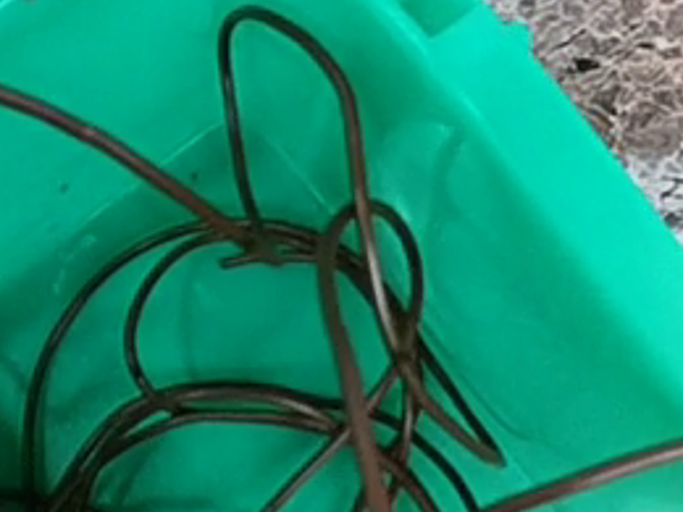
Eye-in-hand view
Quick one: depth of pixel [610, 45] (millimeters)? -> 172 millimeters from the camera.
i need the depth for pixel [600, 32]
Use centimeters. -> 17.3 centimeters or so.
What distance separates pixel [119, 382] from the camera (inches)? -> That's 5.9 inches.
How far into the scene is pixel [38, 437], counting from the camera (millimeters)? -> About 147 millimeters from the camera.
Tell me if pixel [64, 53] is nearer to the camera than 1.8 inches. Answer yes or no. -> No
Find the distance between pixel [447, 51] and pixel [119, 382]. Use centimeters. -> Estimated: 9.1 centimeters.
